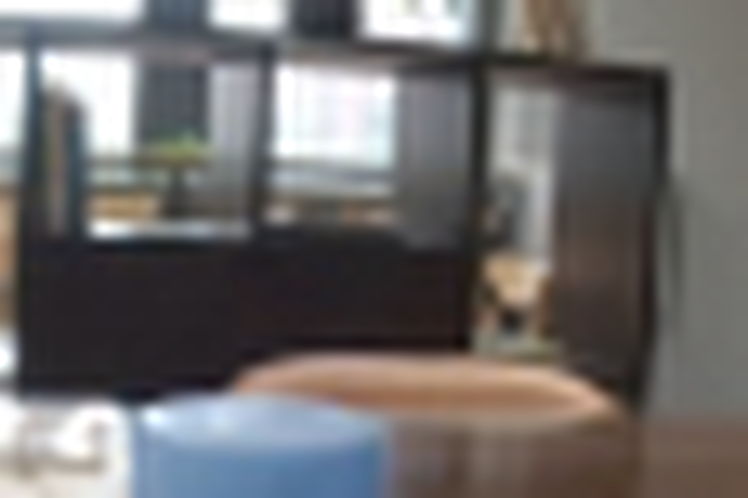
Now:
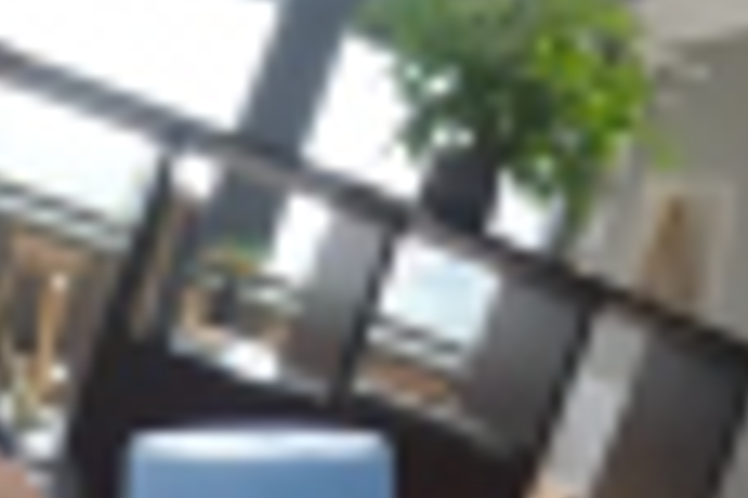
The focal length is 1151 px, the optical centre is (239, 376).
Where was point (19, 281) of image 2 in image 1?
out of view
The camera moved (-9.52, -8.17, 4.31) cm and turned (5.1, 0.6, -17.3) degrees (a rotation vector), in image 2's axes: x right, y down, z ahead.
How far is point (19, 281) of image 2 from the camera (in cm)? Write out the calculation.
Same point in image 1: out of view, so can't triangulate
Depth by eye: about 552.3 cm
